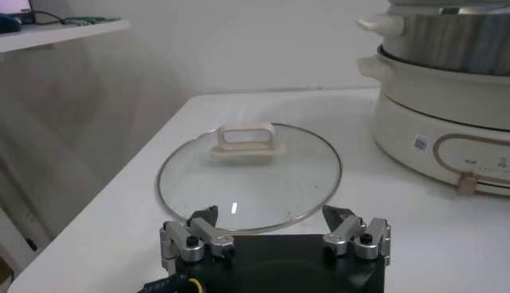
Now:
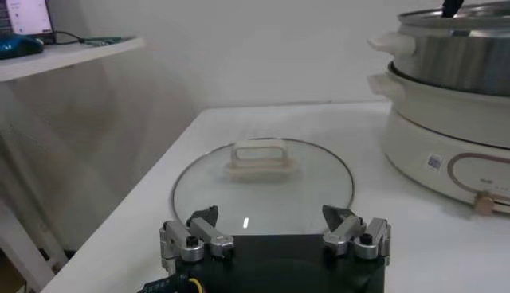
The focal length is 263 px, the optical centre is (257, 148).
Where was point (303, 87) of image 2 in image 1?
[293, 72]
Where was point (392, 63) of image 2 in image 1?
[381, 45]
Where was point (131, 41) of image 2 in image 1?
[115, 22]
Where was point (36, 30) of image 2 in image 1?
[14, 9]
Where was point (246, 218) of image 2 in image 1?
[235, 203]
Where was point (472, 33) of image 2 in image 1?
[461, 11]
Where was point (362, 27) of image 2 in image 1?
[353, 11]
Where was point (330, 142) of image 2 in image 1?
[319, 126]
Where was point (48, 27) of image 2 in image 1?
[27, 6]
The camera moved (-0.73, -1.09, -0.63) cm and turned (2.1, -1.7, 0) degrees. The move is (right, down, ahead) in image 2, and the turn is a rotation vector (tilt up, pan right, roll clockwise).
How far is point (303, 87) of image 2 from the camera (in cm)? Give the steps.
Match in image 1: (293, 72)
Lens distortion: small
Corrected for the turn = (293, 72) rotated by (-2.1, 1.7, 0) degrees = (301, 82)
Parallax in y = 82 − 87 = -5 px, too small to triangulate
Estimated depth ≈ 71.0 cm
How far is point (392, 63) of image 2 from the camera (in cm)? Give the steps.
Match in image 1: (381, 45)
Lens distortion: small
Corrected for the turn = (381, 45) rotated by (-2.1, 1.7, 0) degrees = (389, 55)
Parallax in y = 55 − 63 = -8 px, too small to triangulate
Estimated depth ≈ 40.8 cm
